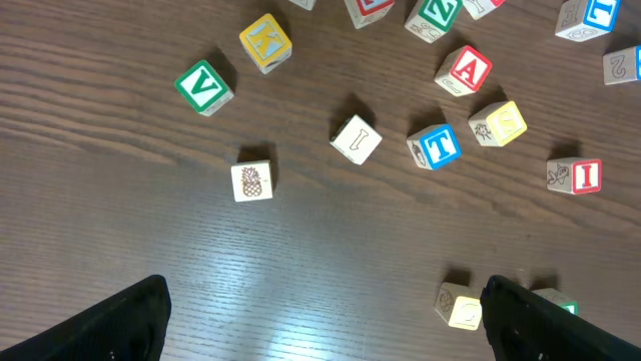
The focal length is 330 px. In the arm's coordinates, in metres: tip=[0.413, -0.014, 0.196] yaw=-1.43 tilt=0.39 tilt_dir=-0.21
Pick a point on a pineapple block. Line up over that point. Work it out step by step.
Pineapple block: at (250, 173)
Where the gripper would land: (290, 197)
Offset right in the image ≈ -0.033 m
Offset up in the image ≈ 0.024 m
Image right, in the arm's axes = (cos(yaw), sin(yaw)) = (cos(-1.43), sin(-1.43)) = (0.140, -0.990)
Image up, in the arm's axes = (-sin(yaw), cos(yaw)) = (0.990, 0.140)
Move = offset right × image right + offset up × image up = -0.033 × (0.140, -0.990) + 0.024 × (0.990, 0.140) = (0.019, 0.036) m
Goal = tip + move = (0.413, -0.014) + (0.019, 0.036) = (0.432, 0.022) m
Length of the move = √(0.019² + 0.036²) = 0.041 m
Lined up before moving (within 0.02 m)? 0.041 ≥ 0.02, so no
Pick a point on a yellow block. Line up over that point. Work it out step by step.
Yellow block: at (506, 121)
Where the gripper would land: (290, 197)
Offset right in the image ≈ 0.184 m
Offset up in the image ≈ 0.070 m
Image right, in the arm's axes = (cos(yaw), sin(yaw)) = (cos(-1.43), sin(-1.43)) = (0.140, -0.990)
Image up, in the arm's axes = (-sin(yaw), cos(yaw)) = (0.990, 0.140)
Move = offset right × image right + offset up × image up = 0.184 × (0.140, -0.990) + 0.070 × (0.990, 0.140) = (0.095, -0.172) m
Goal = tip + move = (0.413, -0.014) + (0.095, -0.172) = (0.508, -0.186) m
Length of the move = √(0.095² + (-0.172)²) = 0.196 m
Lined up before moving (within 0.02 m)? 0.196 ≥ 0.02, so no
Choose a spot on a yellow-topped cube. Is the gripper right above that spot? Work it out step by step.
Yellow-topped cube: at (265, 41)
Where the gripper would land: (290, 197)
Offset right in the image ≈ -0.021 m
Offset up in the image ≈ 0.126 m
Image right, in the arm's axes = (cos(yaw), sin(yaw)) = (cos(-1.43), sin(-1.43)) = (0.140, -0.990)
Image up, in the arm's axes = (-sin(yaw), cos(yaw)) = (0.990, 0.140)
Move = offset right × image right + offset up × image up = -0.021 × (0.140, -0.990) + 0.126 × (0.990, 0.140) = (0.122, 0.038) m
Goal = tip + move = (0.413, -0.014) + (0.122, 0.038) = (0.535, 0.024) m
Length of the move = √(0.122² + 0.038²) = 0.128 m
Lined up (within 0.02 m)? 0.128 ≥ 0.02, so no
